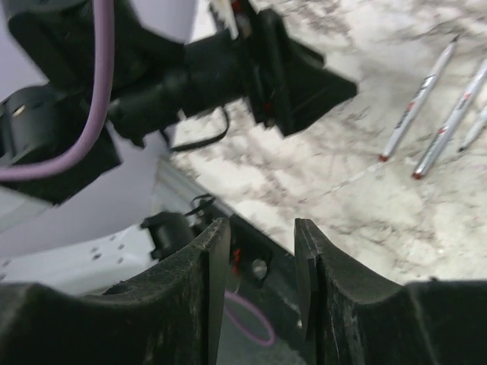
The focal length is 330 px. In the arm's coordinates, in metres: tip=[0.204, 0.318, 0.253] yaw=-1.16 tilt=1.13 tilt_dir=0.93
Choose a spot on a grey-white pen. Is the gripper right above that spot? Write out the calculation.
Grey-white pen: pixel (413, 108)
Spot straight below the gripper: (448, 207)
Error right in the picture ≈ -0.027 m
Error up in the picture ≈ 0.099 m
Picture right, in the arm's axes = (cos(yaw), sin(yaw)) = (cos(-1.16), sin(-1.16)) = (0.399, -0.917)
Picture up, in the arm's axes = (-sin(yaw), cos(yaw)) = (0.917, 0.399)
Move = error right · picture right + error up · picture up = -0.027 · (0.399, -0.917) + 0.099 · (0.917, 0.399) = (0.080, 0.064) m
Target = tip + move = (0.204, 0.318) + (0.080, 0.064) = (0.284, 0.382) m
Distance to move = √(0.080² + 0.064²) = 0.102 m
Lined up (within 0.02 m)? 0.102 ≥ 0.02, so no
